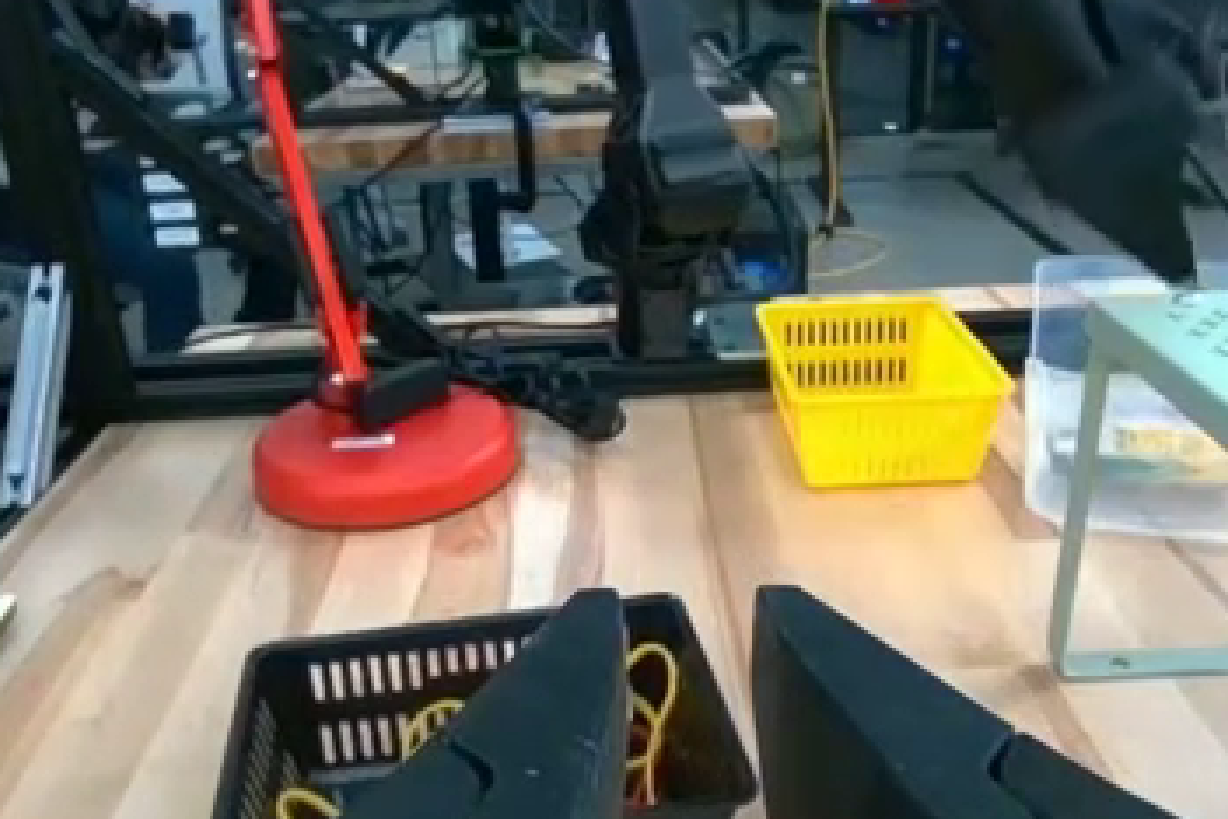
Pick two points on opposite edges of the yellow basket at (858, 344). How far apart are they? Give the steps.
Real size ≈ 11.9 cm
Edges: (774, 396), (1012, 385)
Size in the image = √((1012 - 774)² + (396 - 385)²) = 238 px
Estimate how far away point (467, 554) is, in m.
0.561
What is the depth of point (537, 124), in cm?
157.6
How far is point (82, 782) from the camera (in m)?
0.421
